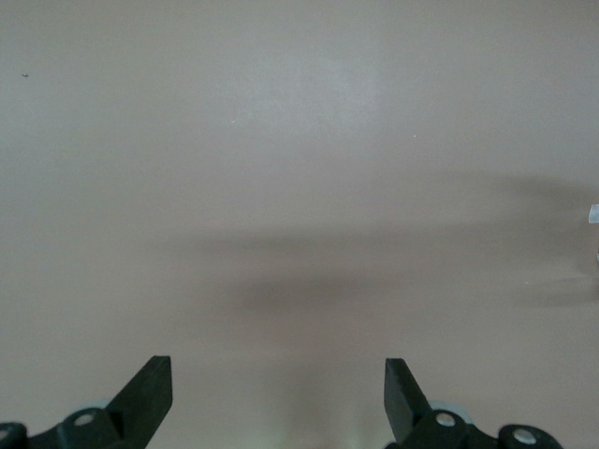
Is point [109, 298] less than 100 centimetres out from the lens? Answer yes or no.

Yes.

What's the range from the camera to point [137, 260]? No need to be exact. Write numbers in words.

Sixty centimetres.

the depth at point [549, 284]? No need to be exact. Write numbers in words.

Sixty centimetres.

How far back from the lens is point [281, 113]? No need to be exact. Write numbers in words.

Fifty-five centimetres.

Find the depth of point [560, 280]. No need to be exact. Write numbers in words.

Sixty centimetres.

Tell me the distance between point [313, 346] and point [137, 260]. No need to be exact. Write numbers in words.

Thirty-three centimetres.

